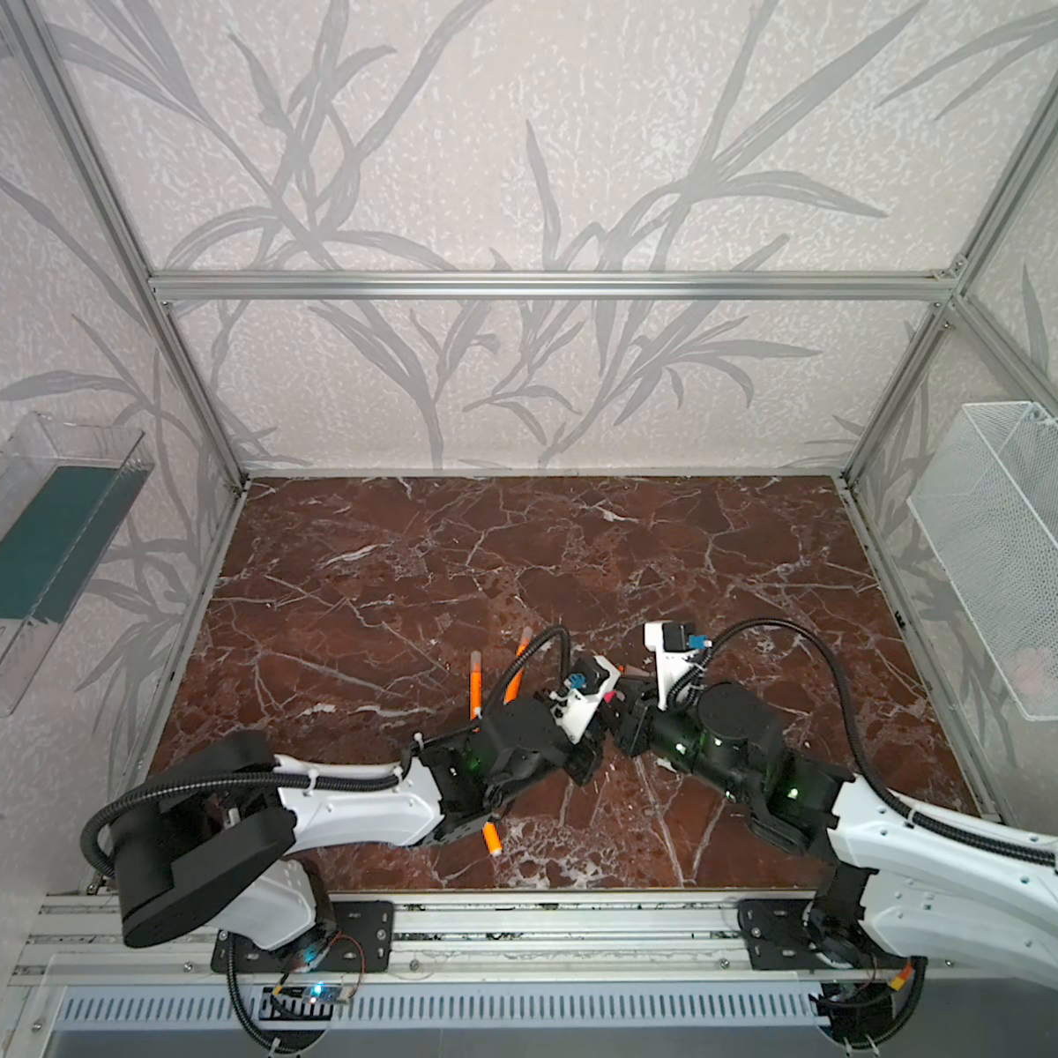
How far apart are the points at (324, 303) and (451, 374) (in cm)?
23.2
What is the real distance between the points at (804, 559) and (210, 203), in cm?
106.6
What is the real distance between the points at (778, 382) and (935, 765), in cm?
64.3
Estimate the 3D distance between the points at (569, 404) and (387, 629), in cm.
50.9
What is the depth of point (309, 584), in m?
1.081
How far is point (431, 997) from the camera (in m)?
0.717
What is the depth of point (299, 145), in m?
0.840
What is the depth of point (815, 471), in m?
1.284
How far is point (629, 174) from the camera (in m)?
0.872
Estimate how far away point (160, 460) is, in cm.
104.2
